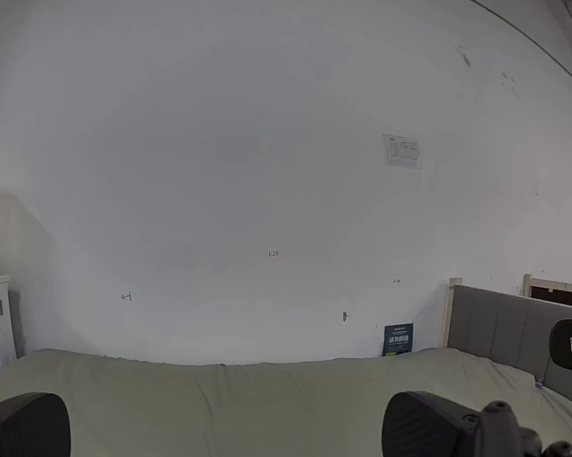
Question: Looking at this photo, what's the depth of the point at <272, 350>?
1: 233.6 cm 2: 117.9 cm 3: 59.5 cm
Answer: 2

Question: Looking at this photo, what's the depth of the point at <159, 17>?
1: 247.2 cm 2: 119.8 cm 3: 1051.3 cm 4: 509.8 cm
Answer: 2

Question: Looking at this photo, what's the depth of the point at <313, 348>?
1: 260.3 cm 2: 178.0 cm 3: 83.3 cm 4: 121.8 cm
Answer: 4

Question: Looking at this photo, what's the depth of the point at <138, 114>?
1: 193.1 cm 2: 552.6 cm 3: 114.2 cm 4: 326.7 cm
Answer: 3

Question: Looking at this photo, what's the depth of the point at <201, 266>?
1: 78.1 cm 2: 115.1 cm 3: 249.9 cm 4: 169.6 cm
Answer: 2

Question: Looking at this photo, what's the depth of the point at <186, 231>?
1: 66.6 cm 2: 114.9 cm
Answer: 2

